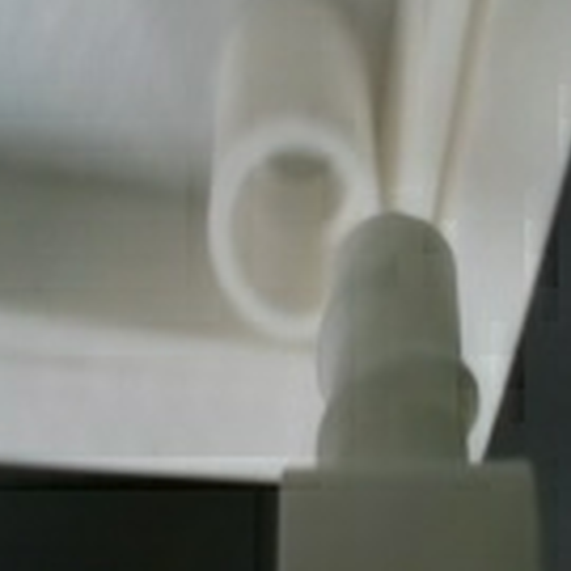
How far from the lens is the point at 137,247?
14.3cm

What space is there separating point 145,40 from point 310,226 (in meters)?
0.04

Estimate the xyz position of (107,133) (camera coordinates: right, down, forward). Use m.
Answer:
(-0.038, -0.018, 0.150)

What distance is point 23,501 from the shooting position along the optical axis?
0.686ft

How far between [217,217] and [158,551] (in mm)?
112

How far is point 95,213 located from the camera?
147 mm

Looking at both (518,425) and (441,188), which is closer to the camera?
(441,188)

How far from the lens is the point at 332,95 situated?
0.407 ft

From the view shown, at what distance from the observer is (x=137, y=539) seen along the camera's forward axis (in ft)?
0.71

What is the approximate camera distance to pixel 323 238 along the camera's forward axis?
0.14 m

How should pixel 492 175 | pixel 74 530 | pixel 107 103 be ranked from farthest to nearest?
pixel 74 530
pixel 107 103
pixel 492 175

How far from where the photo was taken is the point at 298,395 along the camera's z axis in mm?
145

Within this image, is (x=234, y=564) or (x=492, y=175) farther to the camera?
(x=234, y=564)

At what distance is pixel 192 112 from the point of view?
0.15 meters

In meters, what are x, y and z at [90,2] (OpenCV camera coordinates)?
(-0.038, -0.031, 0.139)

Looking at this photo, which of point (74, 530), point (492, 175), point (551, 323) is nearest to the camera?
point (492, 175)

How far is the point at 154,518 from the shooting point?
21.2cm

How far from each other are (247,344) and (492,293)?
0.167 feet

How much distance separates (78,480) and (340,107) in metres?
0.12

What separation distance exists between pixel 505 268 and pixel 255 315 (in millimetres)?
50

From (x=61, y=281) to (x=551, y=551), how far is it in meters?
0.17

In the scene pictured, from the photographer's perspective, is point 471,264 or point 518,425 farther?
point 518,425

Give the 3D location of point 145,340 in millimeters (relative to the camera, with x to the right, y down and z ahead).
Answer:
(-28, 6, 138)
